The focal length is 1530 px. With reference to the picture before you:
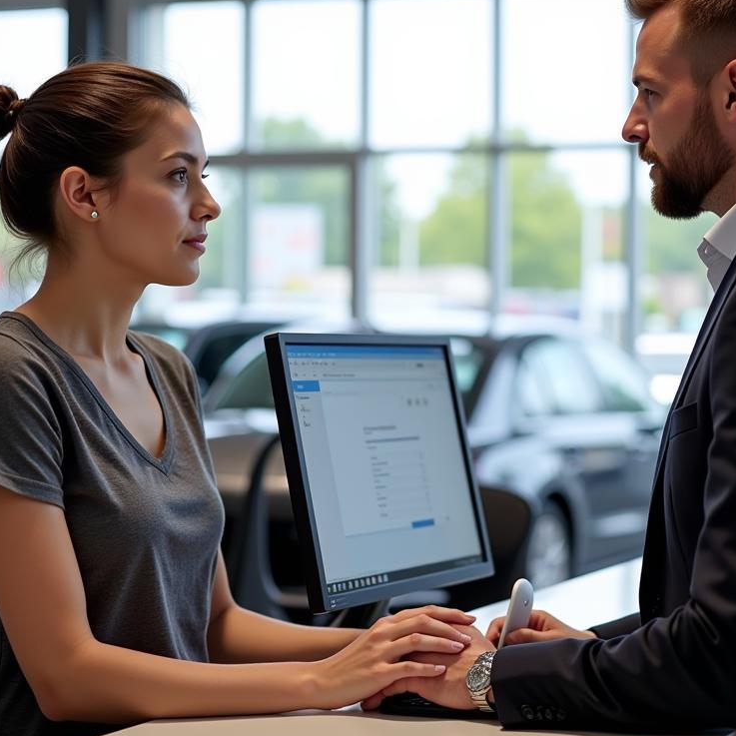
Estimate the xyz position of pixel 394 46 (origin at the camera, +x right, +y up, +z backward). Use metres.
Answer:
(0.19, 2.30, -10.91)

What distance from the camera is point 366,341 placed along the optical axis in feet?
7.65

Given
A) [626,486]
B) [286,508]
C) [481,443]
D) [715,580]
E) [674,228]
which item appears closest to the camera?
[715,580]

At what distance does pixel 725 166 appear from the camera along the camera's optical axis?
6.26 ft

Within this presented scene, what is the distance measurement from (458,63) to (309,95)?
1158 mm

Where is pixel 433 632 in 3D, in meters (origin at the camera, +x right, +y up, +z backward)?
(0.08, -0.34, -1.96)

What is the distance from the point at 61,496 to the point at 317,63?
947cm

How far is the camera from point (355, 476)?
7.28 feet

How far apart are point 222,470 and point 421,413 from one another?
2.73 meters

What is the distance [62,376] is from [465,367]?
4.67m

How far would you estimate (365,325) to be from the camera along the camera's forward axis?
708 centimetres

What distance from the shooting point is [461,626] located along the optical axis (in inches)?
79.3

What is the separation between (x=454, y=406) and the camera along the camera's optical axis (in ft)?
8.30

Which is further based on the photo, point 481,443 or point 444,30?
point 444,30

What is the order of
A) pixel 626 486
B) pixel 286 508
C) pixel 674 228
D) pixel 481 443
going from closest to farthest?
1. pixel 286 508
2. pixel 481 443
3. pixel 626 486
4. pixel 674 228

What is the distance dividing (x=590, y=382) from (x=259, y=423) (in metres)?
2.15

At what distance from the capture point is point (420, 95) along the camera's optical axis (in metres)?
10.9

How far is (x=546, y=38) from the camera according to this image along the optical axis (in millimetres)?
10534

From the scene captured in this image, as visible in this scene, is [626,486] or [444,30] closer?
[626,486]

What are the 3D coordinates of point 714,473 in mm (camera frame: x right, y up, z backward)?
(375, -115, -1648)

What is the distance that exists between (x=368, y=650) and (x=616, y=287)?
894 cm

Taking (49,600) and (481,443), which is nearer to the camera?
(49,600)

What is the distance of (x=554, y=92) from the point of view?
10.6 meters
